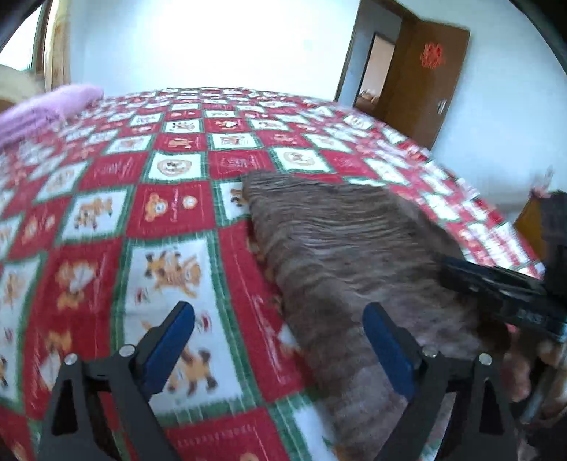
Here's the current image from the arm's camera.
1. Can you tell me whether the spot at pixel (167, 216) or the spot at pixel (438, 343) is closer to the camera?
the spot at pixel (438, 343)
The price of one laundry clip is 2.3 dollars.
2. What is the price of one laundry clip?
2.3 dollars
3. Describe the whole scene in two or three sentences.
A brownish-grey piece of cloth lies on a bed covered with a red and white checked spread printed with cartoon animals. Black gripper fingers reach in from the bottom and right of the view. Behind the bed are pale walls and an open brown door with a red decoration on it.
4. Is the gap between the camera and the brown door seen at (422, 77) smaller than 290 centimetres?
yep
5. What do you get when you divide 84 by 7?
Dividing 84 by 7 gives 12.
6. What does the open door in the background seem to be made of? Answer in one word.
Wood
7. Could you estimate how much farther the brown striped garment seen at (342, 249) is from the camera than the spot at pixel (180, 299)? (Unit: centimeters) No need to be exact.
roughly 5 centimetres
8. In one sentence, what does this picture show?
It shows black gripper fingers near a dark, brownish cloth item lying on a patterned red and white bedspread.
